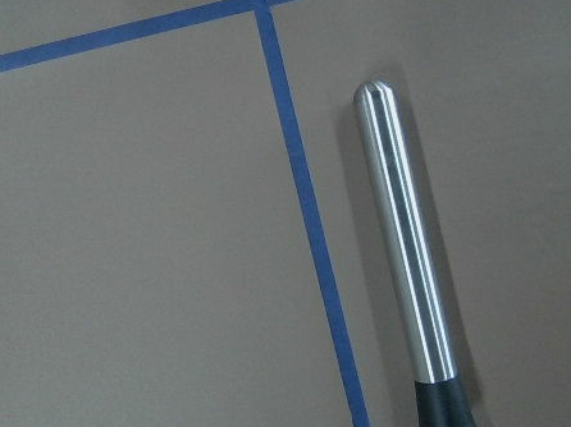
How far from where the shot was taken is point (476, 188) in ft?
1.162

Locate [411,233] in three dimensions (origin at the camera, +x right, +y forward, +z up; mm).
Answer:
(71, 340, -11)

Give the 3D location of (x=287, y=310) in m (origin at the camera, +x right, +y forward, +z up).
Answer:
(0.001, 0.354, -0.057)

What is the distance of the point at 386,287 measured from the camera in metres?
0.355

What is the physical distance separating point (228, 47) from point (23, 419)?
0.253 meters

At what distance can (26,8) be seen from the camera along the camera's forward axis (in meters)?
0.345

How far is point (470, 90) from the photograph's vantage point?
0.352 meters

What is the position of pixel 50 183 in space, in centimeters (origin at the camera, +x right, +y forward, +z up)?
(-13.9, 34.9, 1.8)

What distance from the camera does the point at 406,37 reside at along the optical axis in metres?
0.351

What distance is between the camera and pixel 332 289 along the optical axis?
0.354 metres

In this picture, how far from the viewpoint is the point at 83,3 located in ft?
1.135

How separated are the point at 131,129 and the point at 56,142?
45mm

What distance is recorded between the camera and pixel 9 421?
1.157ft

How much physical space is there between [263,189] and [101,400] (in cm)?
15.9

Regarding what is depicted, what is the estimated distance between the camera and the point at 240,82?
349 mm

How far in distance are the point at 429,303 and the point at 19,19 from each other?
11.40 inches

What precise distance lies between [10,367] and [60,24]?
20.6 centimetres

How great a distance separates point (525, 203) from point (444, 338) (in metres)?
0.093
